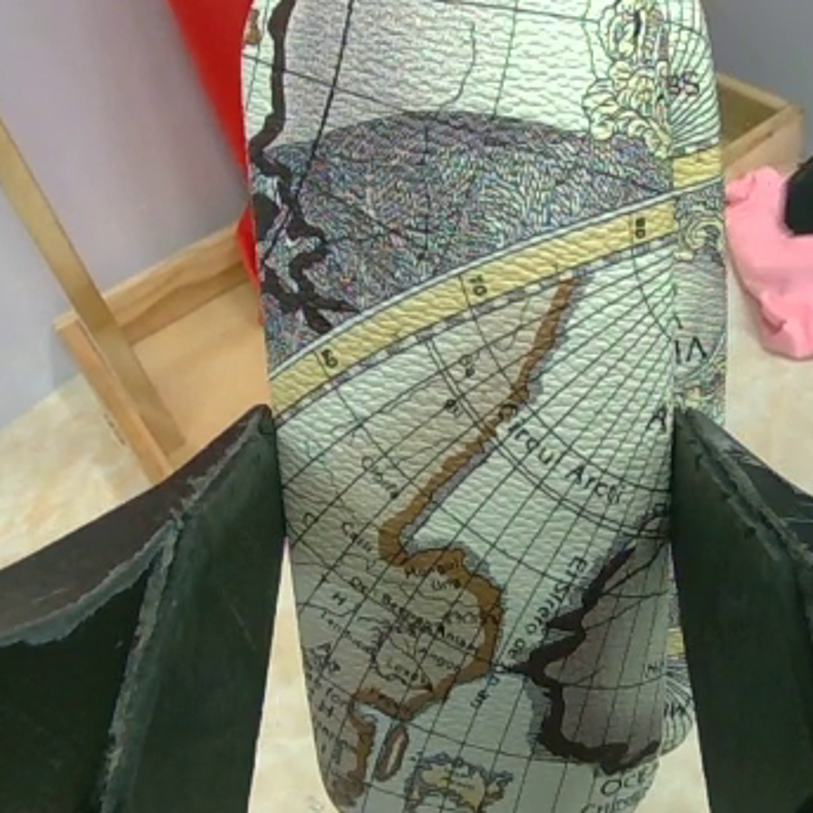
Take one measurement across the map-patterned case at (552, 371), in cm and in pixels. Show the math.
Actual size ≈ 6.9 cm
Edge pixels: (271, 393), (724, 358)
Size in pixels = √((724 − 271)² + (393 − 358)²) = 454 px
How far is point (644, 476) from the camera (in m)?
0.132
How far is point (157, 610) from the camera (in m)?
0.086
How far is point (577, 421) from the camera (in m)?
0.127
